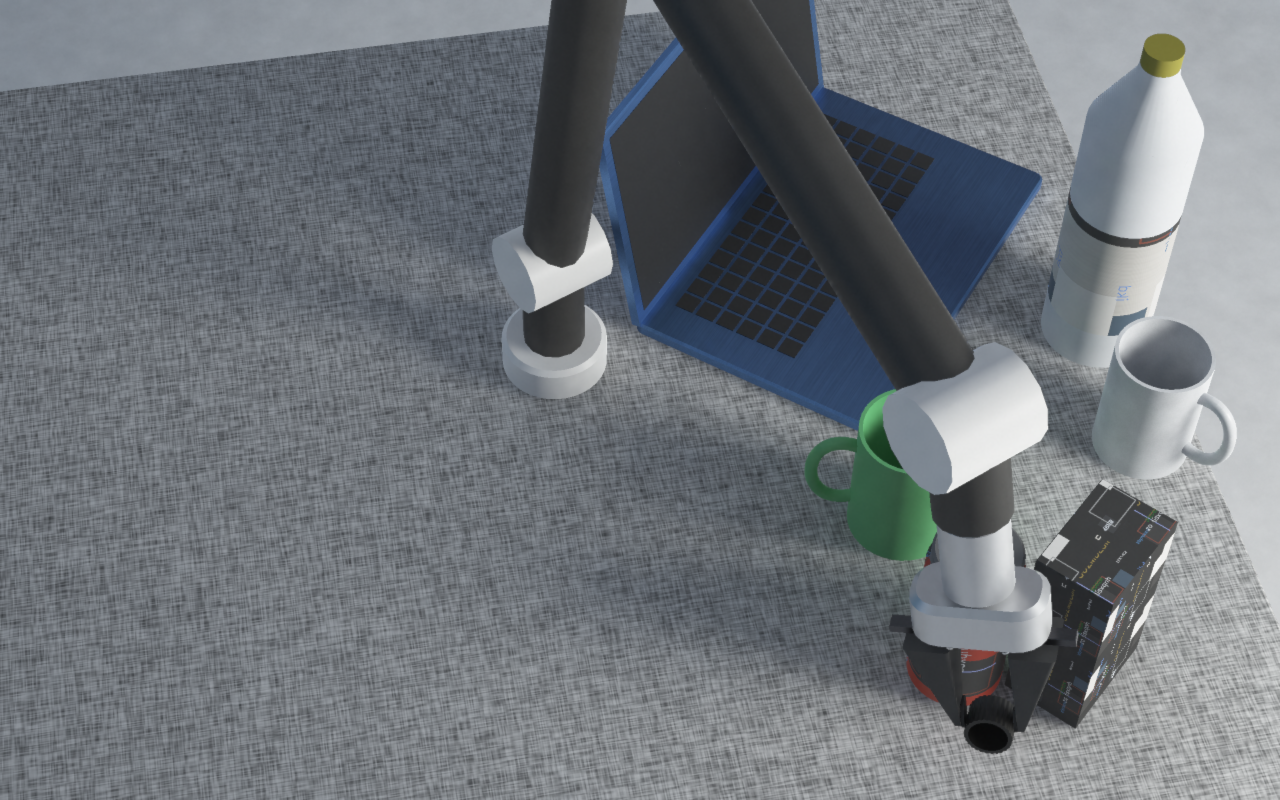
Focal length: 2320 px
I need the width of the mug at (x=1153, y=416).
Options: 9 cm | 4 cm | 6 cm
Answer: 9 cm
how wide the bottle at (x=1123, y=206) is?
Options: 9 cm | 6 cm | 4 cm | 12 cm
Answer: 9 cm
Who's farther from the camera here, the laptop at (x=744, y=251) or the cap at (x=990, y=724)?
Options: the laptop | the cap
Answer: the laptop
I'd like the distance from the camera to the mug at (x=1153, y=416).
Options: 304 cm | 177 cm
Answer: 177 cm
